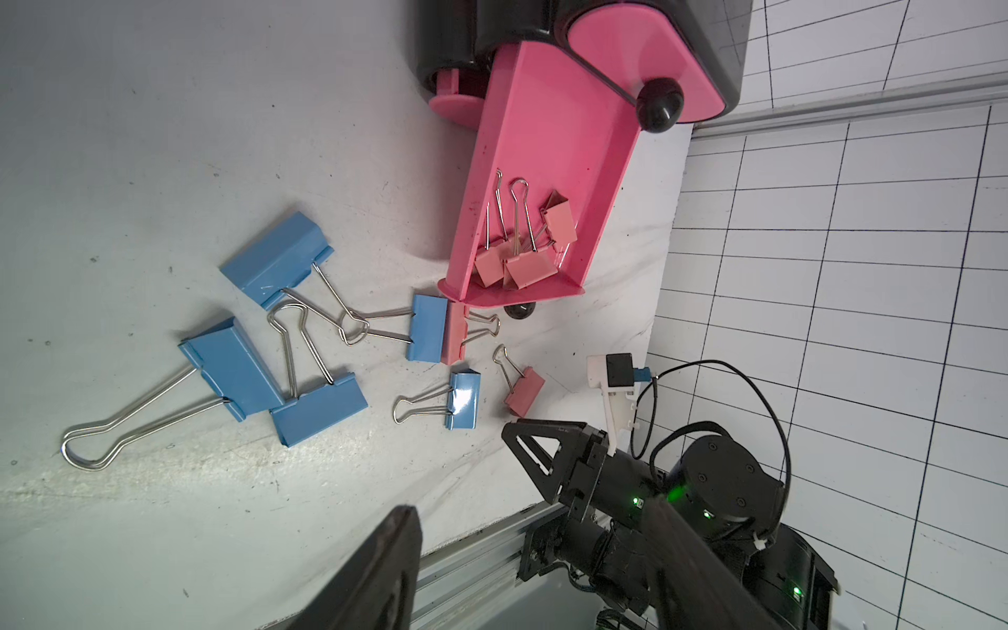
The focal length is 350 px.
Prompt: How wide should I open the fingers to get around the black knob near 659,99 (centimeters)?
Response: 2.9 cm.

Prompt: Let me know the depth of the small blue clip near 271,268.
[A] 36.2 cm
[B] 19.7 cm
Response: B

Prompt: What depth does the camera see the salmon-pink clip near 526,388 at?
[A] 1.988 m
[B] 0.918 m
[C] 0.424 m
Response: C

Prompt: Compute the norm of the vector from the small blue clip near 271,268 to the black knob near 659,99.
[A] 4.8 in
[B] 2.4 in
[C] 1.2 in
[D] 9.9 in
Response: D

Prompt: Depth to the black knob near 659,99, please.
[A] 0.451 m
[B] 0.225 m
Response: B

